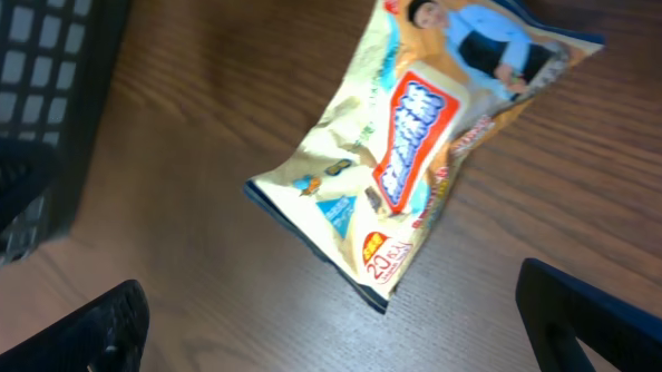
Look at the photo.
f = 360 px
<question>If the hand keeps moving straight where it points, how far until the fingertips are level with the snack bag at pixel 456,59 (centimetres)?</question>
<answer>12.9 cm more.</answer>
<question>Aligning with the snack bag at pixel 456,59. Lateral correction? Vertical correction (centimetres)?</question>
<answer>Adjust 7.2 cm right and 4.5 cm up.</answer>
